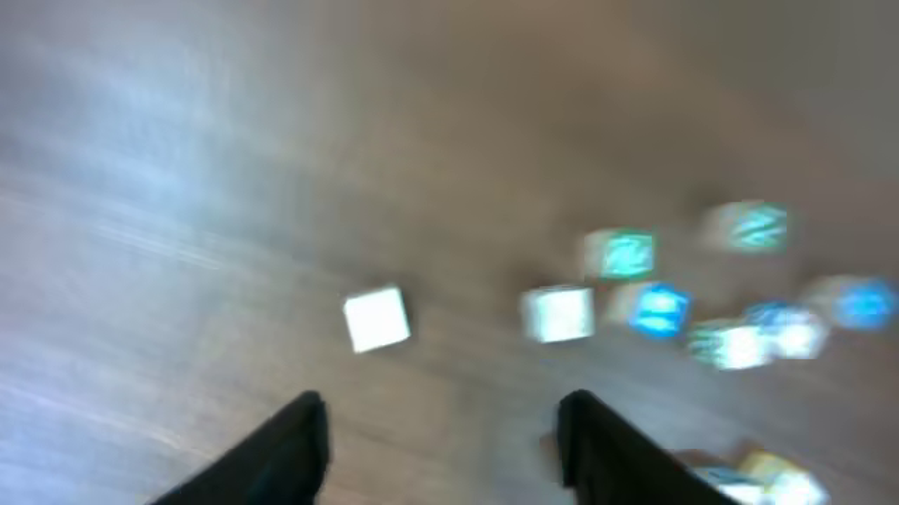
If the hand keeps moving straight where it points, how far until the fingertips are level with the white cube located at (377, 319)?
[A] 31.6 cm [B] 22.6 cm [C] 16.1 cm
C
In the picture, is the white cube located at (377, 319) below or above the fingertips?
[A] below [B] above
B
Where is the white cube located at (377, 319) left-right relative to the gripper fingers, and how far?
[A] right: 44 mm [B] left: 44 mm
B
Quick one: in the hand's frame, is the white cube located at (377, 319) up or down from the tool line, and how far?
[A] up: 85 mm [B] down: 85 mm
B
